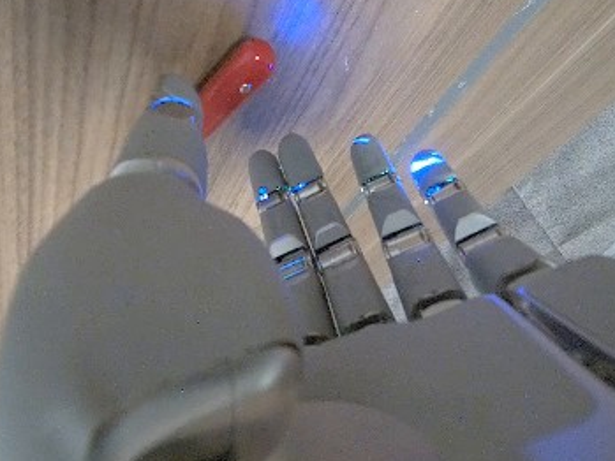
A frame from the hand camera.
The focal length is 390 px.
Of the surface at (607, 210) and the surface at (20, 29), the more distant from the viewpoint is the surface at (607, 210).
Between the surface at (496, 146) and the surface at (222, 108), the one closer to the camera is the surface at (222, 108).
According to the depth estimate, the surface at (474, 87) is 27.4 cm from the camera.
